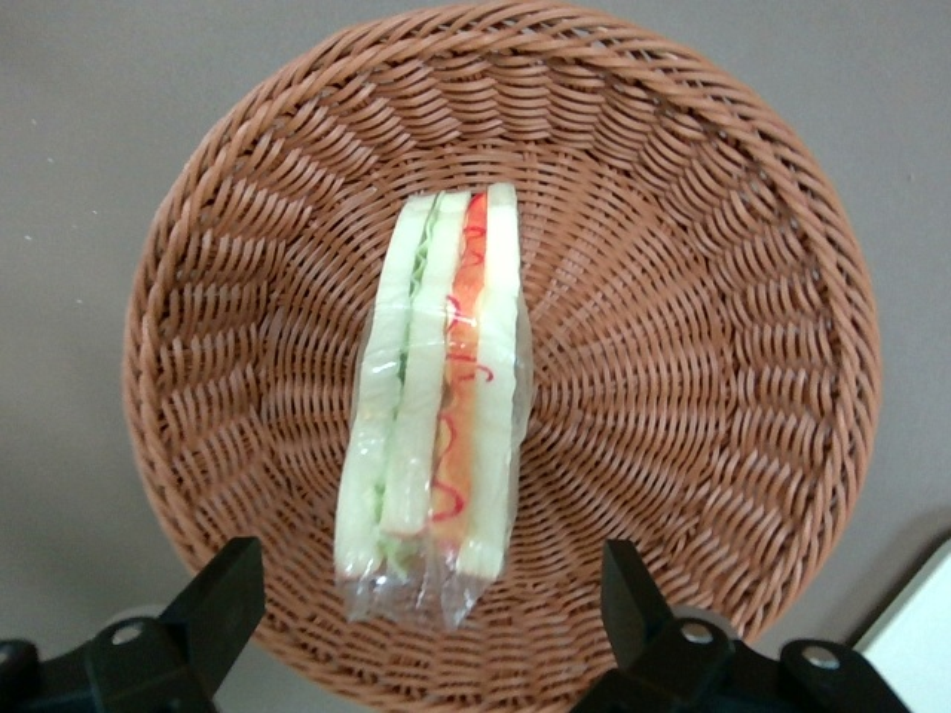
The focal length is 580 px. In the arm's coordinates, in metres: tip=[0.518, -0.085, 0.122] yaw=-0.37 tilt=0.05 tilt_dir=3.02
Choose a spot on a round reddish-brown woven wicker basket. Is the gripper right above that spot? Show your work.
Round reddish-brown woven wicker basket: pixel (699, 290)
Where the gripper would land: (436, 548)
Error right in the picture ≈ 0.105 m
Error up in the picture ≈ 0.066 m
Picture right, in the arm's axes = (cos(yaw), sin(yaw)) = (cos(-0.37), sin(-0.37)) = (0.932, -0.362)
Picture up, in the arm's axes = (-sin(yaw), cos(yaw)) = (0.362, 0.932)
Move = error right * picture right + error up * picture up = 0.105 * (0.932, -0.362) + 0.066 * (0.362, 0.932) = (0.122, 0.024) m
Target = tip + move = (0.518, -0.085) + (0.122, 0.024) = (0.640, -0.061) m
Length of the move = sqrt(0.122^2 + 0.024^2) = 0.124 m
Lined up (within 0.02 m)? 0.124 >= 0.02, so no
